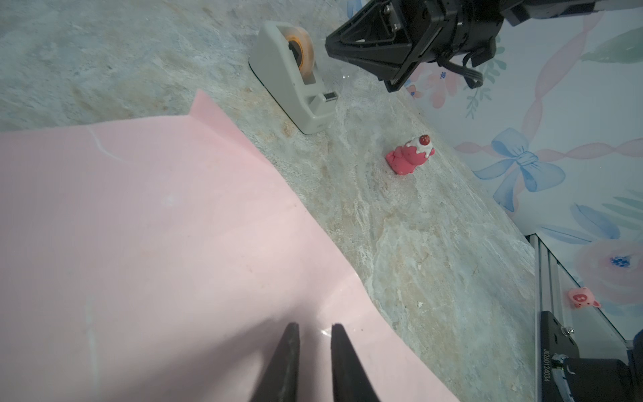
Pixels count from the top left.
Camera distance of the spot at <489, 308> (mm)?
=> From the viewpoint of this photo, the spot at <489, 308> is 304 millimeters away.
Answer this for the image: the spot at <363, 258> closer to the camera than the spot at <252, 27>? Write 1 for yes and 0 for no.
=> 1
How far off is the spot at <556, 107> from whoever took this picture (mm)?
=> The estimated depth of the spot at <556, 107> from the camera is 420 millimeters.
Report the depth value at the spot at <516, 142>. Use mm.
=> The depth at the spot at <516, 142> is 474 millimeters.
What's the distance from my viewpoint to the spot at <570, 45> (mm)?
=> Measured from the camera, the spot at <570, 45> is 386 millimeters away.
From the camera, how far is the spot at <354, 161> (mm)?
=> In camera coordinates, the spot at <354, 161> has a depth of 298 millimeters.
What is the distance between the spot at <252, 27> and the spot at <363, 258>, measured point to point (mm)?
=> The distance of the spot at <252, 27> from the spot at <363, 258> is about 328 millimeters.
